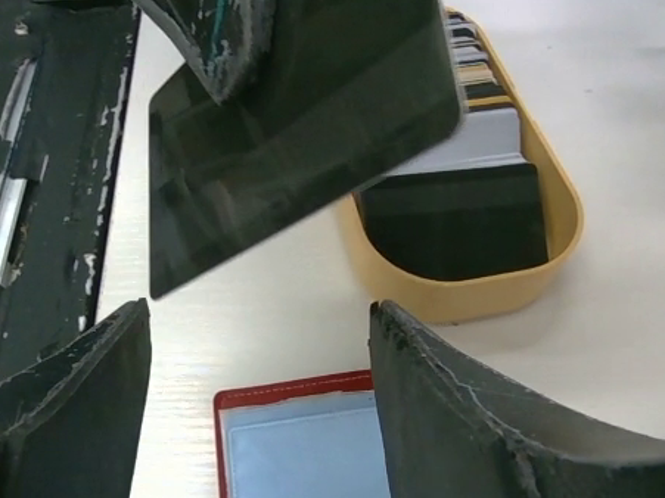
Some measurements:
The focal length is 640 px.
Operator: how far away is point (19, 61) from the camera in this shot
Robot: approximately 15.7in
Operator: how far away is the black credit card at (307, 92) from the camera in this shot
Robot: approximately 4.3in
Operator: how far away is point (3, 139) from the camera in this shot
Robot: approximately 14.2in
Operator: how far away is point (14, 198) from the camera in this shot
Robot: approximately 13.3in
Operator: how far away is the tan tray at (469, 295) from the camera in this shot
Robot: approximately 11.1in
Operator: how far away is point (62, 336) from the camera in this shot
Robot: approximately 11.6in
